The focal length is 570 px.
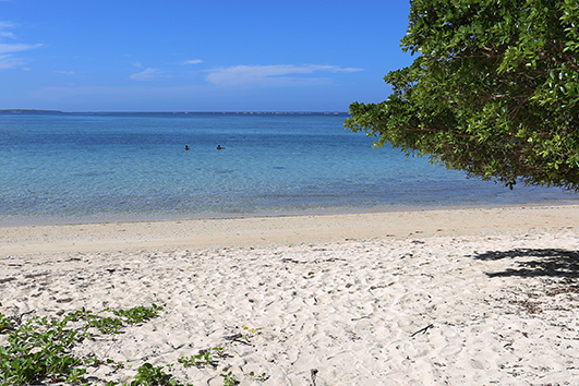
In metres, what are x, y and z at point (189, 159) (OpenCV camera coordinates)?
(-8.44, -2.75, 46.42)

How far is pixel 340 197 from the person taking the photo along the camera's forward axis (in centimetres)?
2682

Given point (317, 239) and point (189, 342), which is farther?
point (317, 239)

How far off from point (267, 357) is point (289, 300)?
2089 mm

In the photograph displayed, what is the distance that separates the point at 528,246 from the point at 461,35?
6.10m

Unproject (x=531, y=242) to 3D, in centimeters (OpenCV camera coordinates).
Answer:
(522, 109, 1306)

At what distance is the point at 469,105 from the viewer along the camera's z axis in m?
8.21

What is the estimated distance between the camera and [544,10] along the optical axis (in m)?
6.61

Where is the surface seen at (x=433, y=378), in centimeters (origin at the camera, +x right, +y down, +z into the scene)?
(130, 172, 542)

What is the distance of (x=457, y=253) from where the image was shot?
11351mm

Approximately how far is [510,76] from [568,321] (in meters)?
3.07

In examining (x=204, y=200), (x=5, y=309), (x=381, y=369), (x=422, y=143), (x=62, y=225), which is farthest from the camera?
(x=204, y=200)

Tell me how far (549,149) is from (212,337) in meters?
4.40

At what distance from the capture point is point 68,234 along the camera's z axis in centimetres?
1656

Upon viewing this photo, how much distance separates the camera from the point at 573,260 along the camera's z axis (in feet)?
35.4

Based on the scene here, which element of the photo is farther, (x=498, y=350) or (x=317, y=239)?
(x=317, y=239)

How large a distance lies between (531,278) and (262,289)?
13.7ft

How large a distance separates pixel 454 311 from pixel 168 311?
3.64m

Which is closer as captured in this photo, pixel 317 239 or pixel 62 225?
pixel 317 239

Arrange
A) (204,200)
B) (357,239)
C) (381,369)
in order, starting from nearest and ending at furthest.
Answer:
(381,369)
(357,239)
(204,200)

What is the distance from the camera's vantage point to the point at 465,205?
80.8 feet

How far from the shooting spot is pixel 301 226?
1864cm

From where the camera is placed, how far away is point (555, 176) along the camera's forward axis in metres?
8.13
